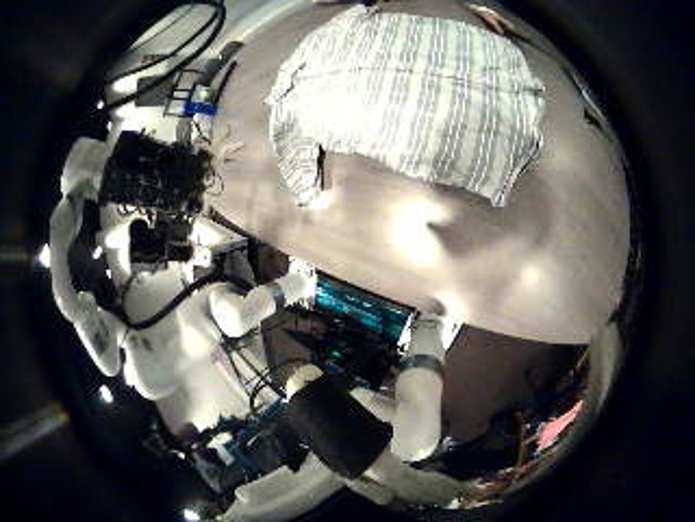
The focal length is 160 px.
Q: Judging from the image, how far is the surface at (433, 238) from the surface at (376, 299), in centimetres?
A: Estimated: 25.0 cm.
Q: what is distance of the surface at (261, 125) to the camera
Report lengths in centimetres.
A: Close to 42.7 cm.
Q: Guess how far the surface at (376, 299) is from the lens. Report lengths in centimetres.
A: Estimated at 46.0 cm.
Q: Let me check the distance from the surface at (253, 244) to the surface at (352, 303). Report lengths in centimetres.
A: I'd say 188.1 cm.
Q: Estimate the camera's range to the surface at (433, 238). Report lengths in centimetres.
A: Looks like 27.6 cm.
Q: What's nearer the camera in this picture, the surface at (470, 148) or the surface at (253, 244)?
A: Pretty sure it's the surface at (470, 148).
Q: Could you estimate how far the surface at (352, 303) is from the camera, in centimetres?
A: Estimated at 51.0 cm.
